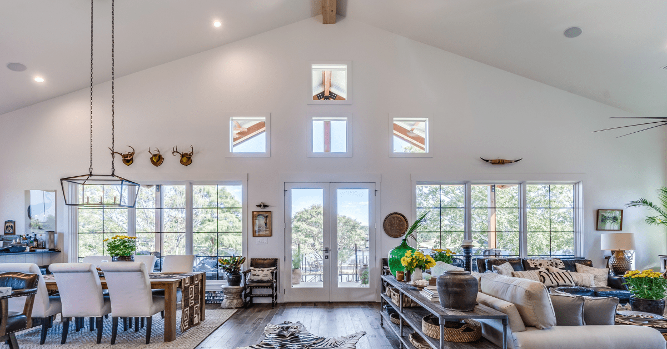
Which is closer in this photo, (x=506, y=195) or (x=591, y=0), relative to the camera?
(x=591, y=0)

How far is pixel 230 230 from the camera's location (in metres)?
7.18

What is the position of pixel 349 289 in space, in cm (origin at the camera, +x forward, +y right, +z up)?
(709, 28, -193)

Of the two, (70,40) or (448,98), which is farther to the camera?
(448,98)

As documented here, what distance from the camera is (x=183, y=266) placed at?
600cm

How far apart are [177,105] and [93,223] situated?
97.0 inches

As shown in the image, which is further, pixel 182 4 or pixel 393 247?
pixel 393 247

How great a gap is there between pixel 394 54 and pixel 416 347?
5069mm

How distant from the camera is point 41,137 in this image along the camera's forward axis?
7.12 m

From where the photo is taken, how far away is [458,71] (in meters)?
7.29

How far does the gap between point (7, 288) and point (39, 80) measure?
421 cm

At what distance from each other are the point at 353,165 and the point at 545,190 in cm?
339

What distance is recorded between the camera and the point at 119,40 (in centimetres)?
618

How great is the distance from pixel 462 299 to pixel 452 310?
0.11 meters

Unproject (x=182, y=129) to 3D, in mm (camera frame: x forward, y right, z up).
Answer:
(7141, -2557, 758)

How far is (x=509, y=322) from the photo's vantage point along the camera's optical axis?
2.99 m

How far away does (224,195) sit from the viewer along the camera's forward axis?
23.7 ft

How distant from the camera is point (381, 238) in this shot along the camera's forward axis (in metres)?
7.12

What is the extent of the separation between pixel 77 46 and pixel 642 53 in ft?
25.8

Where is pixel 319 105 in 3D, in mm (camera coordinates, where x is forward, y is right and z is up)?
(7227, -243, 1187)

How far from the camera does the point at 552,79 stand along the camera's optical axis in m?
7.08
